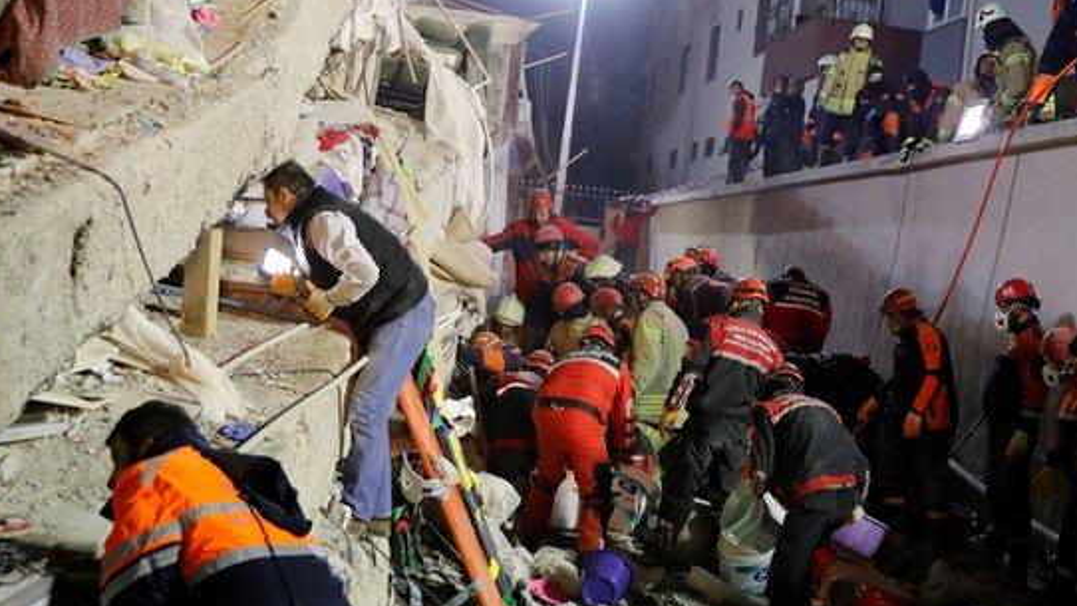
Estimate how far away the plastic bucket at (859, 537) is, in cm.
669.1
